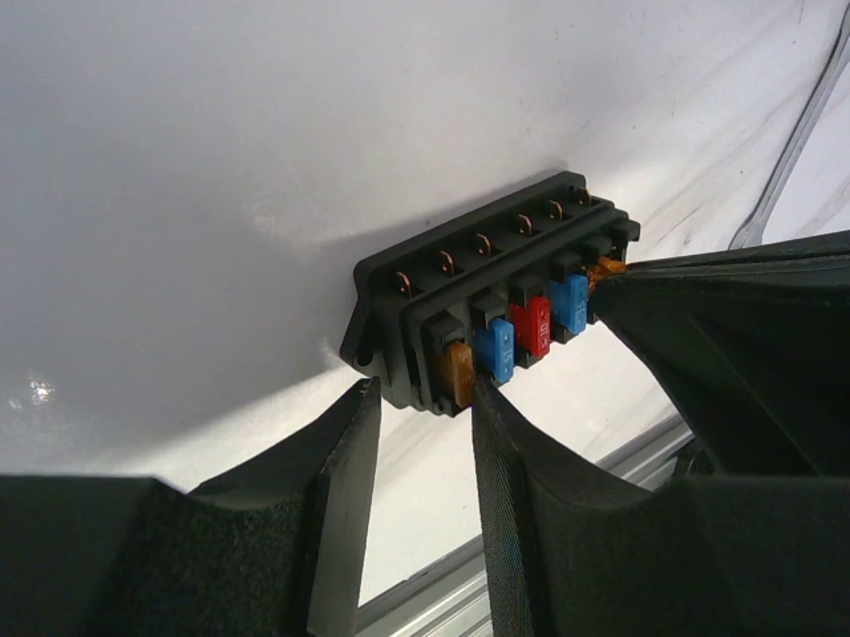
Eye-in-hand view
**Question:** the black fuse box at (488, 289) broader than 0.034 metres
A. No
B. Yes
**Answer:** B.

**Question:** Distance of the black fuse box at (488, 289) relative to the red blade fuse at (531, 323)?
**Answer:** 0.018 metres

